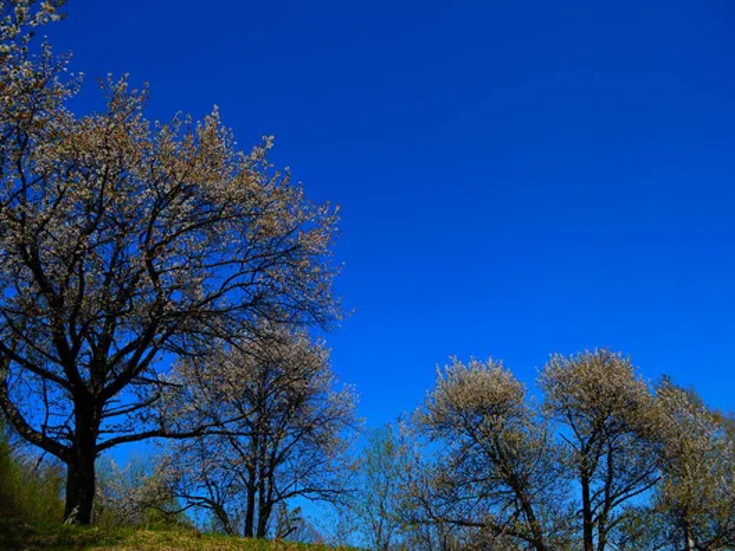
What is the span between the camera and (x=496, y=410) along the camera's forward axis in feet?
96.3

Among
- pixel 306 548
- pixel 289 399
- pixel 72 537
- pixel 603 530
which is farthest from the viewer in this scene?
pixel 289 399

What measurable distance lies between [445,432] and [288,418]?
27.5ft

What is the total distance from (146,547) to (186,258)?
7.85m

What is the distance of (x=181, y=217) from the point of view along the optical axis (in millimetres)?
16222

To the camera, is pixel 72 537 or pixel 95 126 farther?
pixel 95 126

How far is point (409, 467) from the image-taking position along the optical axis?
28.7 m

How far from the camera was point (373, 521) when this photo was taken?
30.5 meters

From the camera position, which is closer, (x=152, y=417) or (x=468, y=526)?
(x=152, y=417)

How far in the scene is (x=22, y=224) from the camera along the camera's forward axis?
1410cm

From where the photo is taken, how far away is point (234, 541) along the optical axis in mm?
14854

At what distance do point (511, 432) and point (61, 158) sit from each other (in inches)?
869

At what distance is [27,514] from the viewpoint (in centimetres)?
3699

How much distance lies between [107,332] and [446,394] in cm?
1974

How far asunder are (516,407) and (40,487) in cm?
3614

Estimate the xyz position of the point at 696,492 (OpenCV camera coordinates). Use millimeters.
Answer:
(15036, 9898, 24988)

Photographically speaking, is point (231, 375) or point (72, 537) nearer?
point (72, 537)

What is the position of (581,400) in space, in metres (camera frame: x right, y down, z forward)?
(11.22, 6.56, 28.90)

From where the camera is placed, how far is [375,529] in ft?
99.1

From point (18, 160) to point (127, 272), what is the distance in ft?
12.4

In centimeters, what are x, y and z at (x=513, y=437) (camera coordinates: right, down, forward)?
(694, 772, 2629)

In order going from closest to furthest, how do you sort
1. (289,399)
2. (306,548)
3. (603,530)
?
1. (306,548)
2. (603,530)
3. (289,399)

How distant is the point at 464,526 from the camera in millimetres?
26187
